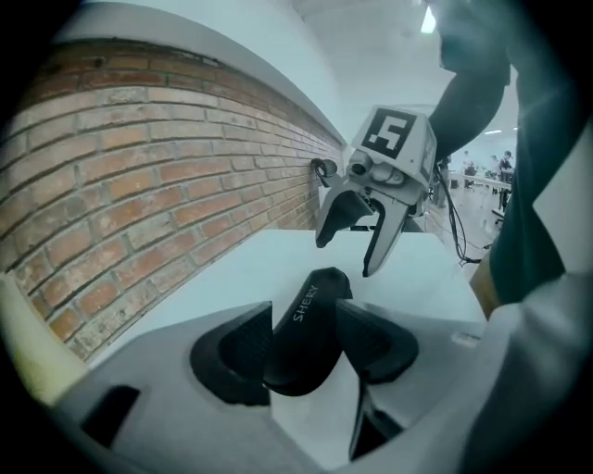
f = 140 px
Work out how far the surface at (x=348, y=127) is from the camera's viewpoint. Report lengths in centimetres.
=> The surface at (x=348, y=127) sits about 218.1cm away.
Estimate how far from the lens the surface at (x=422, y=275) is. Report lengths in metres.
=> Close to 0.207m.
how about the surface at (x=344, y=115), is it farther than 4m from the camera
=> Nope.
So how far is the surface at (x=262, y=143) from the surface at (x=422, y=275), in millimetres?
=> Roughly 719mm.
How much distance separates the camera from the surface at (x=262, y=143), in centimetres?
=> It's 55.3cm away.
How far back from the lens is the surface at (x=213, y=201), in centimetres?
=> I'd say 37.7cm.
